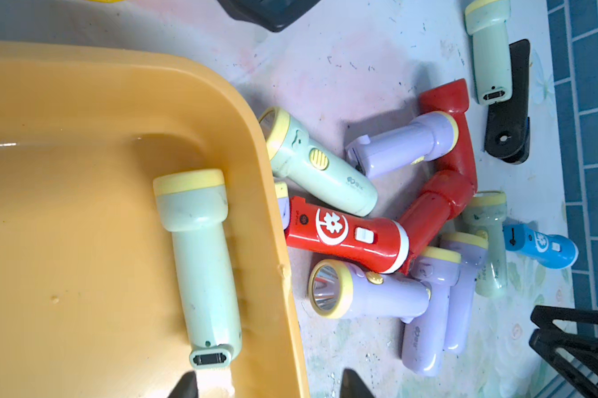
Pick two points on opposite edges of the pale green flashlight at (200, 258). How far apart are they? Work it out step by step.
Actual span ≈ 11.7 cm
Edges: (186, 172), (219, 367)
Apparent span = √((219 - 186)² + (367 - 172)²) = 198 px
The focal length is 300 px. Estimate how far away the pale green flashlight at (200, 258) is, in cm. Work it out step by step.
Distance from the camera = focal length × actual span / apparent span = 300 × 11.7 / 198 = 17.7 cm
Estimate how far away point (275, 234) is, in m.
0.176
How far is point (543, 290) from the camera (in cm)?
49.2
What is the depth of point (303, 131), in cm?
22.2
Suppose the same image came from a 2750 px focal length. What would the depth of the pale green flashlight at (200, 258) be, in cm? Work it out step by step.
Distance from the camera = focal length × actual span / apparent span = 2750 × 11.7 / 198 = 162.5 cm
